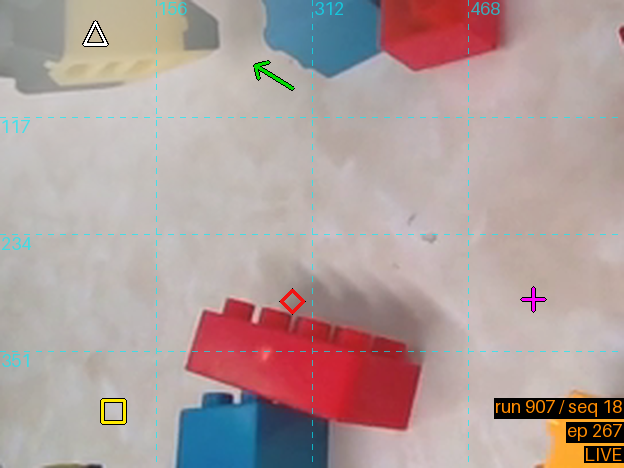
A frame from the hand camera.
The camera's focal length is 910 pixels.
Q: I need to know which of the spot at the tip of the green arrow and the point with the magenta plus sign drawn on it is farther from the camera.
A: spot at the tip of the green arrow
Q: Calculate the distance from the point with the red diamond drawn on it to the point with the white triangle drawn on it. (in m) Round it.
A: 0.11
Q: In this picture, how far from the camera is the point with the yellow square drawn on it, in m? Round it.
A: 0.35
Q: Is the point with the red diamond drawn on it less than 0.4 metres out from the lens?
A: yep
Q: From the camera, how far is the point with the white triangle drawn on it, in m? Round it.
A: 0.30
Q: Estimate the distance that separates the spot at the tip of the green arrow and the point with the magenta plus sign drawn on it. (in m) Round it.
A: 0.16
